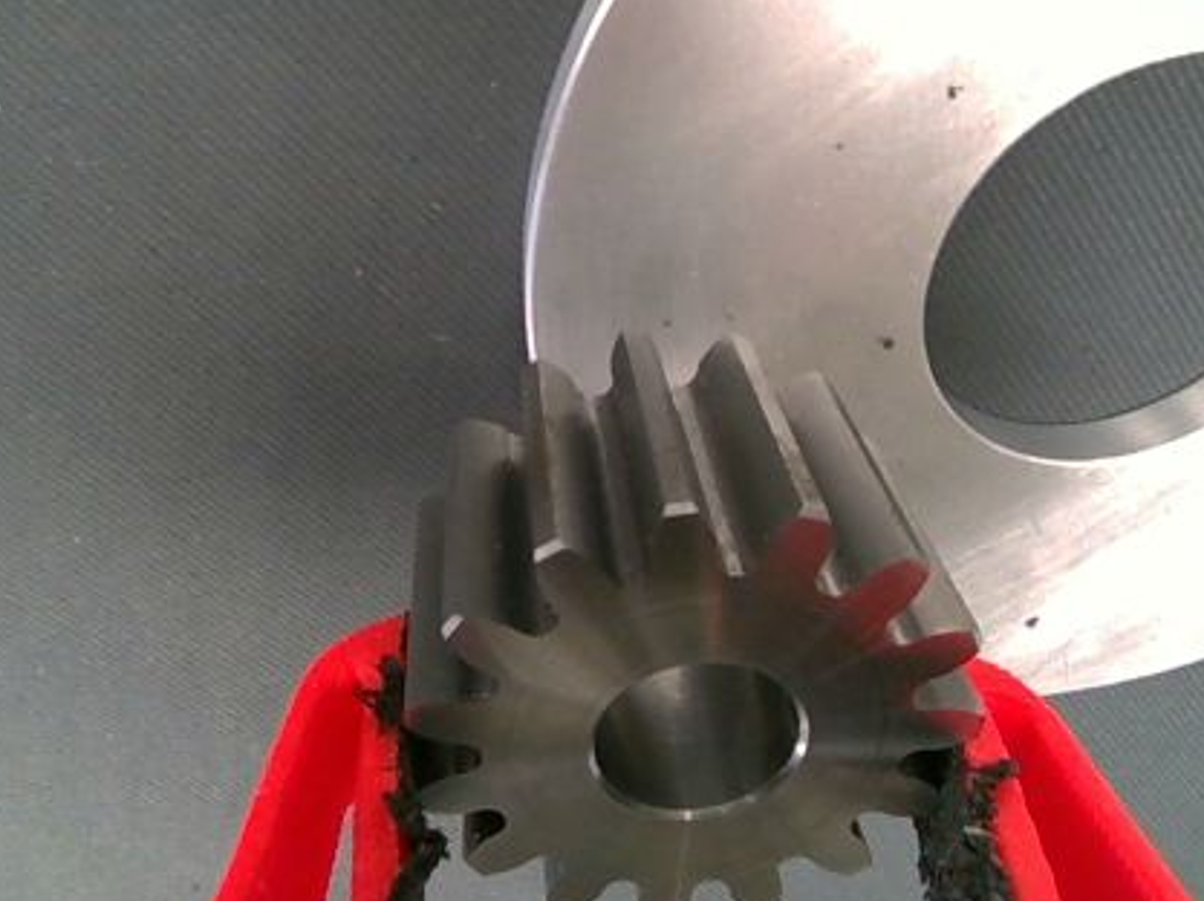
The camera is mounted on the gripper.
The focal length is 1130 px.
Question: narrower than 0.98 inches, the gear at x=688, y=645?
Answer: no

